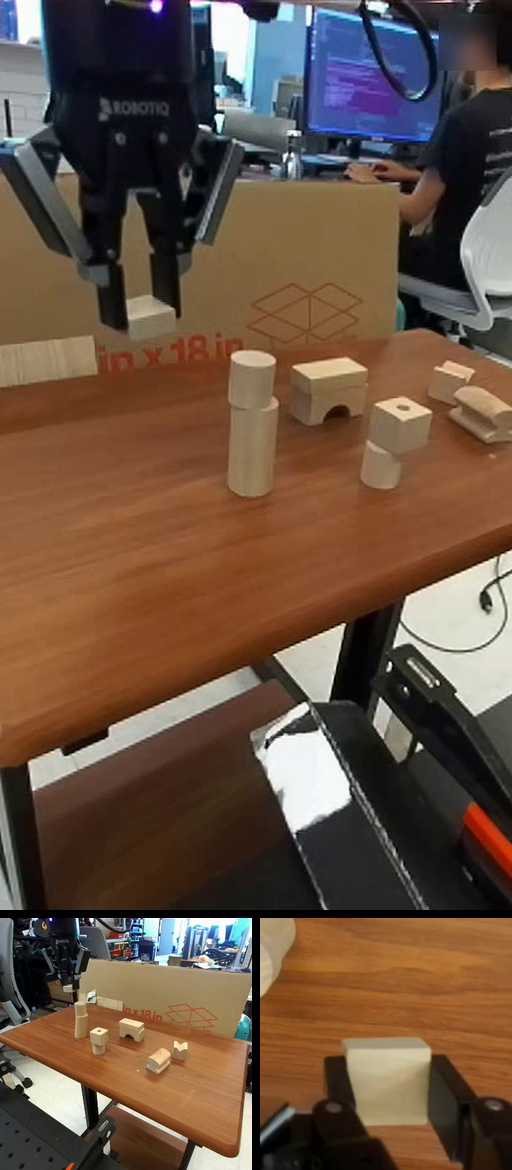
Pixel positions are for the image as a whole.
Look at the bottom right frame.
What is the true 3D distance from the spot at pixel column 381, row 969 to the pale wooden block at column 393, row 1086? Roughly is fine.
12 centimeters
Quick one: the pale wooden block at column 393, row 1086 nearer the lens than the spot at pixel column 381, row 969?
yep
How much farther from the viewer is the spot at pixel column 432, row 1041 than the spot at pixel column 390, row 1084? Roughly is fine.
12 centimeters
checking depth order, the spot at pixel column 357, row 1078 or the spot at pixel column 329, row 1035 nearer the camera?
the spot at pixel column 357, row 1078
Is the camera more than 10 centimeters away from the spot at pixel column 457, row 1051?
yep
